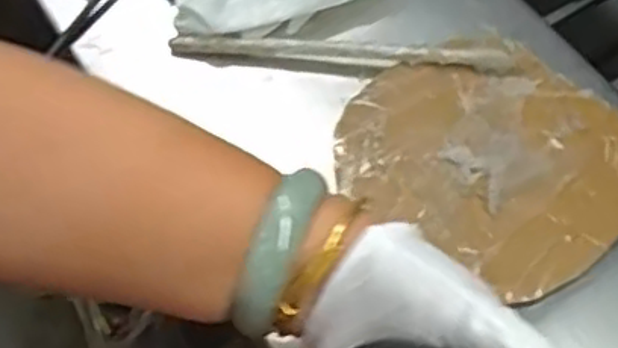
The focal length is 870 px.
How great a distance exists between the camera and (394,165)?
0.463 metres

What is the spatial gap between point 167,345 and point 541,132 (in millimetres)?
481

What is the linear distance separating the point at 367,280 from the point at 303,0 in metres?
0.250

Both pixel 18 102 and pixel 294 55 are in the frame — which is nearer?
pixel 18 102

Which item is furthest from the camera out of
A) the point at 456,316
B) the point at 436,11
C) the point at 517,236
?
the point at 436,11

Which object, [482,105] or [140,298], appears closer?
[140,298]

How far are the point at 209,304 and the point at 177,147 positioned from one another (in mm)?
61

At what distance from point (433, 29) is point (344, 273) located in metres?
0.266

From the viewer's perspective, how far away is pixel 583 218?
1.436 ft

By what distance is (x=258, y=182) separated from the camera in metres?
0.339

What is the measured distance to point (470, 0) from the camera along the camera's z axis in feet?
1.789

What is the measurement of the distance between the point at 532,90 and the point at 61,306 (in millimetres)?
942

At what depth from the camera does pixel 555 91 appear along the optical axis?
48.1cm

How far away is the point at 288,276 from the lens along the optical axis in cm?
32.4

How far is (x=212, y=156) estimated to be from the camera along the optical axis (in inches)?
13.27

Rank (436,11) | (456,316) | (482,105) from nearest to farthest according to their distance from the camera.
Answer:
(456,316)
(482,105)
(436,11)

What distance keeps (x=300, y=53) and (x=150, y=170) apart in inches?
8.21

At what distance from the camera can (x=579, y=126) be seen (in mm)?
464

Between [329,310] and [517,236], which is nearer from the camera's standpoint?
[329,310]

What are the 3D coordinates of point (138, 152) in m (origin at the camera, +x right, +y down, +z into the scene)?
(-0.061, -0.008, 0.321)

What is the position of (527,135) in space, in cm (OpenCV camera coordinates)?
(11.8, -2.1, 46.5)

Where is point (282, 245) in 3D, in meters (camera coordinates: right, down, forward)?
(-0.010, 0.027, 0.326)

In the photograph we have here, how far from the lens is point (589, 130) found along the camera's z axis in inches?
18.26
